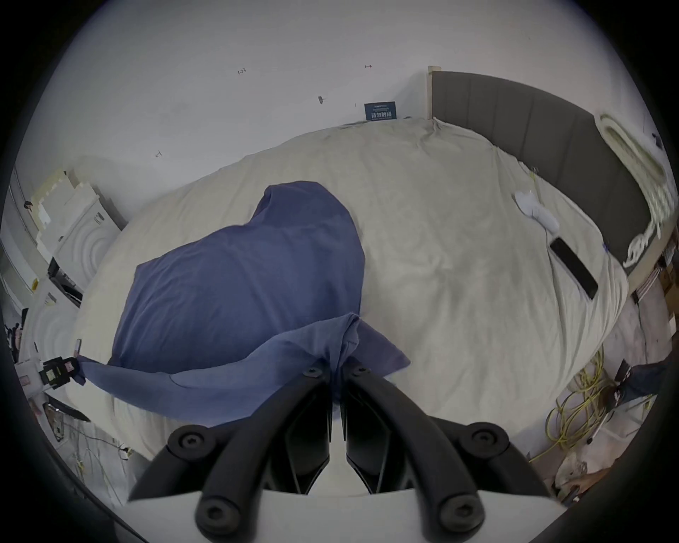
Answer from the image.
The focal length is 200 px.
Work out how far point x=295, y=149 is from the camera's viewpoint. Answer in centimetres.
72
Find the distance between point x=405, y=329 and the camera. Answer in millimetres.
237
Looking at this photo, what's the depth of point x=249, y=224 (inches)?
16
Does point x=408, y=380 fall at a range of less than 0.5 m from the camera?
yes
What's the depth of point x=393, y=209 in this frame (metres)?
0.37
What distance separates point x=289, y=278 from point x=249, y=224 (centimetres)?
18
